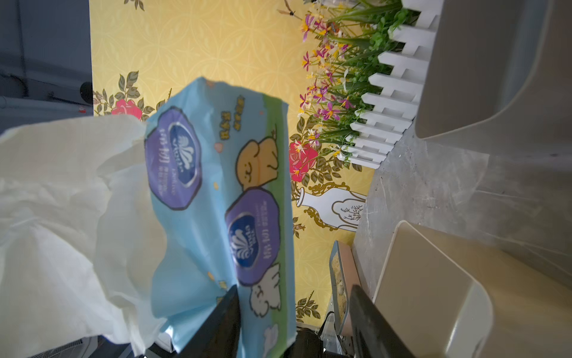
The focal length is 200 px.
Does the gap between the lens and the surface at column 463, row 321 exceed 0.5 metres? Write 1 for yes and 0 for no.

0

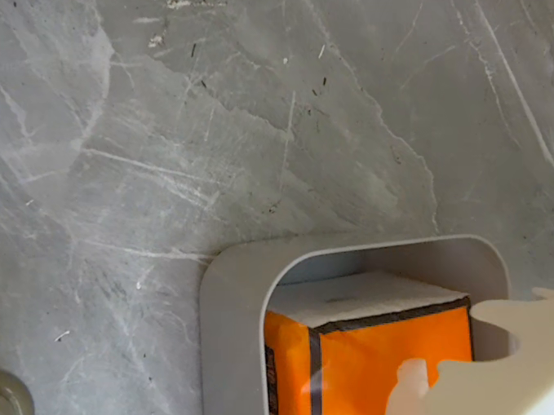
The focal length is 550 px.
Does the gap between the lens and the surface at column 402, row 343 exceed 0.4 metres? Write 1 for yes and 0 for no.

0

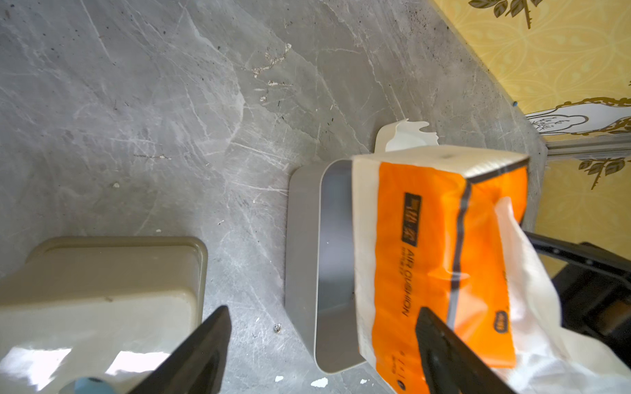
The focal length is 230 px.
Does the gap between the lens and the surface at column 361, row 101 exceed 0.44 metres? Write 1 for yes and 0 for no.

0

